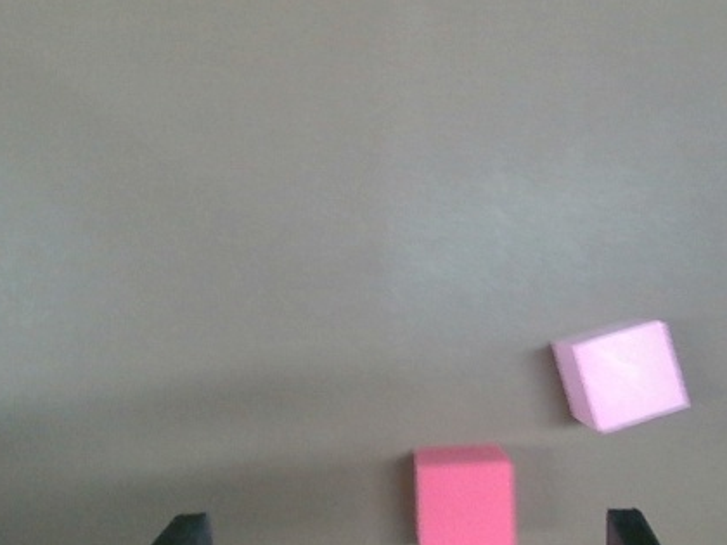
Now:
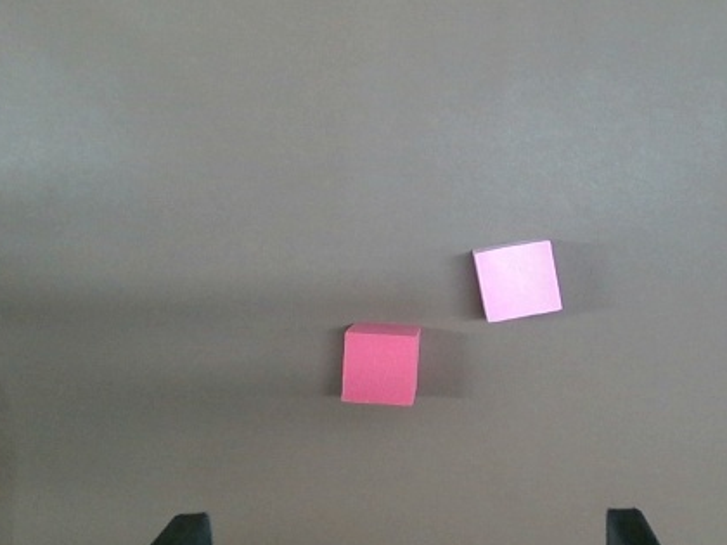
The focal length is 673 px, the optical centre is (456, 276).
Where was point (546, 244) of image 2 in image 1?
[657, 327]
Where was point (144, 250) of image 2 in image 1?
[130, 383]
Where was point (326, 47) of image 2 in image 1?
[350, 111]
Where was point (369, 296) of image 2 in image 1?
[429, 413]
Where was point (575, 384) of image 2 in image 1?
[691, 493]
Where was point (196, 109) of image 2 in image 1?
[191, 198]
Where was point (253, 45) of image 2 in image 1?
[260, 115]
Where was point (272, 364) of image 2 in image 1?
[310, 515]
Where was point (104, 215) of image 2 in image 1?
[74, 343]
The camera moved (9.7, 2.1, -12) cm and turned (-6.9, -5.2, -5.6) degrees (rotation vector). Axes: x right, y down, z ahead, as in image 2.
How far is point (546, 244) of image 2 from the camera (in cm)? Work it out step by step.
Match in image 1: (657, 327)
Lens distortion: small
With the camera's turn undone = (657, 327) rotated by (6.9, 5.2, 5.6) degrees = (722, 269)
Shift in x = 722 − 546 = 176 px
Pixels from centre = 722 − 456 = 266 px
Depth = (focal length × move right − pixels from centre × move ahead) ÷ shift = (673 × 9.7 − 266 × (-12)) ÷ 176 = (6528.1 − (-3192)) ÷ 176 = 9720.1 ÷ 176 = 55.2 cm
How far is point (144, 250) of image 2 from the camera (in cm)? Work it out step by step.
Match in image 1: (130, 383)
Lens distortion: small
With the camera's turn undone = (130, 383) rotated by (6.9, 5.2, 5.6) degrees = (200, 271)
Shift in x = 200 − 144 = 56 px
Pixels from centre = 200 − 456 = -256 px
Depth = (focal length × move right − pixels from centre × move ahead) ÷ shift = (673 × 9.7 − (-256) × (-12)) ÷ 56 = (6528.1 − 3072) ÷ 56 = 3456.1 ÷ 56 = 61.7 cm
